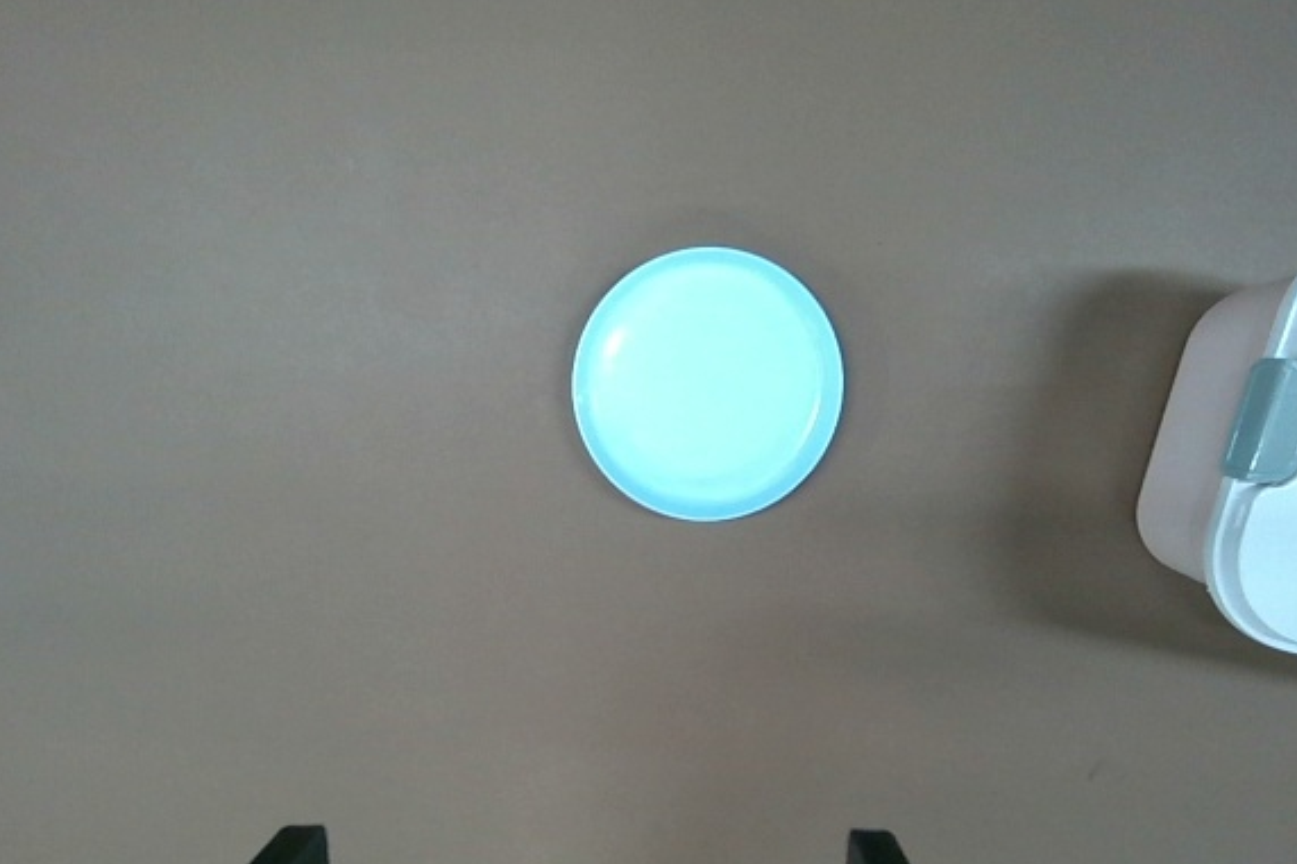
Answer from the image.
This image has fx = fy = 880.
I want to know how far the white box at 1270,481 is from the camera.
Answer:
approximately 46.6 centimetres
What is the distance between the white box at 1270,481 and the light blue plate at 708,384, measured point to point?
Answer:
approximately 33.6 centimetres
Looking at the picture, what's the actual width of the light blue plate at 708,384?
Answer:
approximately 18.7 centimetres
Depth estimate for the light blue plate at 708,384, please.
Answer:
approximately 61.5 centimetres
